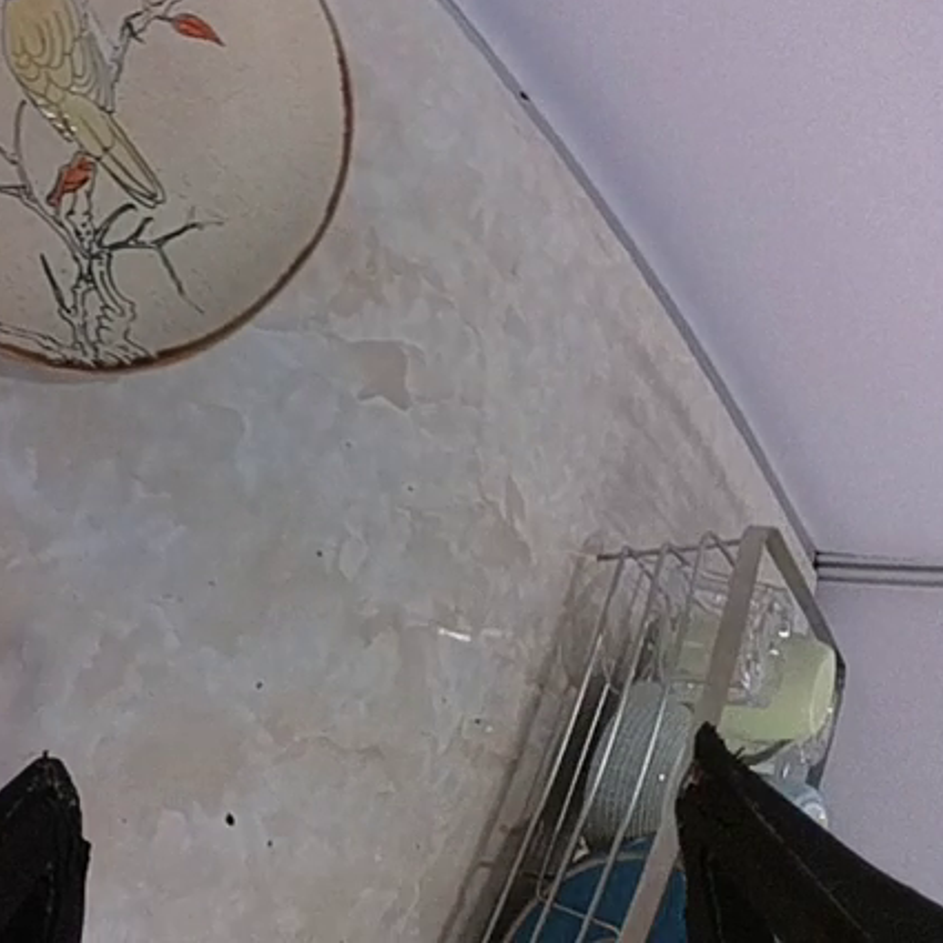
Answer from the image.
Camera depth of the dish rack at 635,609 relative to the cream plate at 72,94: farther.
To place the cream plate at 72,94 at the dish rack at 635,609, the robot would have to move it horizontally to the right in the image.
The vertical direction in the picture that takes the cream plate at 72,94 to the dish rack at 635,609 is down.
